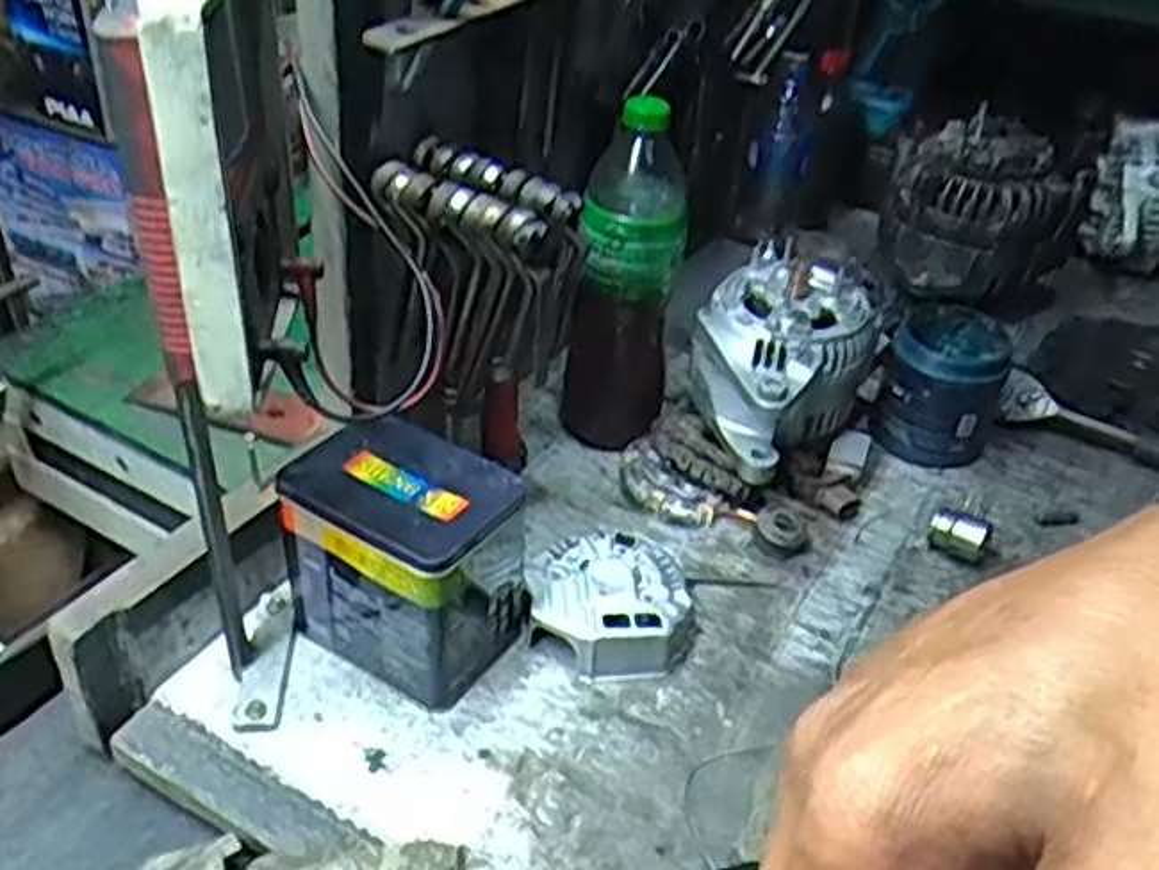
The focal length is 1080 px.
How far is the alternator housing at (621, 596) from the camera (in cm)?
70.8
